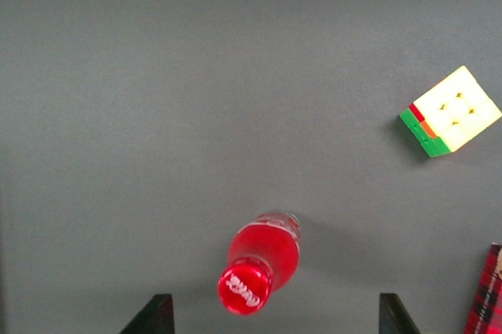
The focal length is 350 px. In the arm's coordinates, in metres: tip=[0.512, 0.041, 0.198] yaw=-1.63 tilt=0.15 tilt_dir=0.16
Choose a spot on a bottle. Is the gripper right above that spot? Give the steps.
Bottle: at (263, 252)
Where the gripper would land: (283, 268)
Gap right in the picture ~ -0.012 m
Gap up in the picture ~ 0.010 m
Picture right, in the arm's axes = (cos(yaw), sin(yaw)) = (cos(-1.63), sin(-1.63)) = (-0.059, -0.998)
Picture up, in the arm's axes = (-sin(yaw), cos(yaw)) = (0.998, -0.059)
Move = gap right * picture right + gap up * picture up = -0.012 * (-0.059, -0.998) + 0.010 * (0.998, -0.059) = (0.011, 0.011) m
Goal = tip + move = (0.512, 0.041) + (0.011, 0.011) = (0.523, 0.052) m
Distance to move = sqrt(0.011**2 + 0.011**2) = 0.016 m
Lined up (within 0.02 m)? 0.016 < 0.02, so yes
